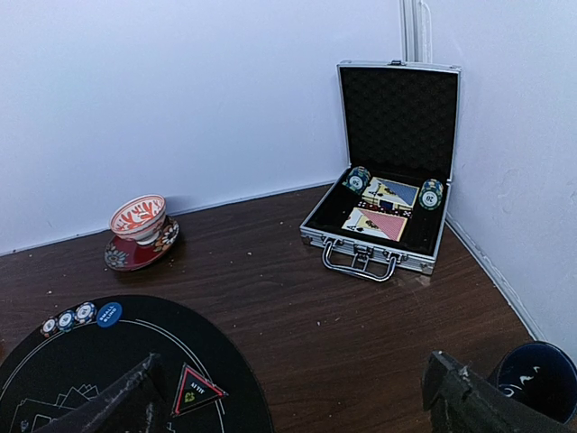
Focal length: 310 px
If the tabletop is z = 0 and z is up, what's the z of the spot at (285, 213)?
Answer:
~0.0 cm.
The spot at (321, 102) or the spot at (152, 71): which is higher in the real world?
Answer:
The spot at (152, 71).
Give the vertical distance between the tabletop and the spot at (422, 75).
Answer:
~22.7 cm.
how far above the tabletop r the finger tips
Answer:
~22.1 cm.
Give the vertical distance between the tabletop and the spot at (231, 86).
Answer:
~22.3 cm.
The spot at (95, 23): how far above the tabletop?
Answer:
~41.3 cm.
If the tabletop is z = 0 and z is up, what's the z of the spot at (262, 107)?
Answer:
~17.2 cm.
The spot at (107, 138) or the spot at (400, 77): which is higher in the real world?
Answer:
The spot at (400, 77).
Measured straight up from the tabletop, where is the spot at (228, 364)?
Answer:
~0.0 cm.
